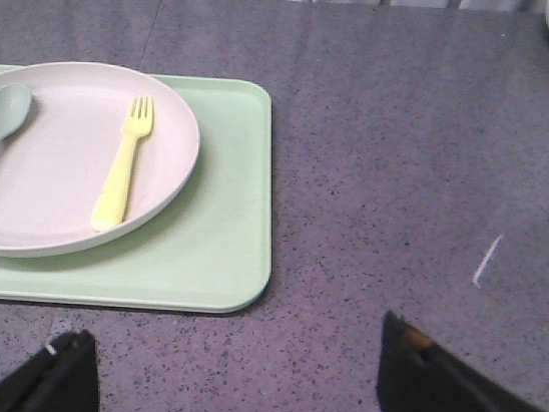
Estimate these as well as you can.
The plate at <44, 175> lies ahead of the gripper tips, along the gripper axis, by 28cm.
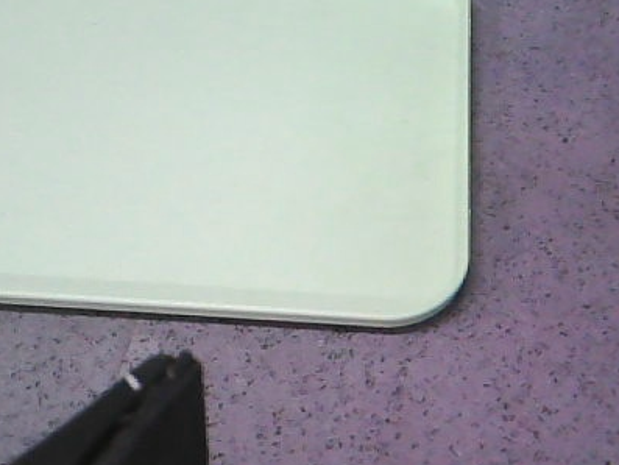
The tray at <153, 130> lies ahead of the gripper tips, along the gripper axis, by 27cm.
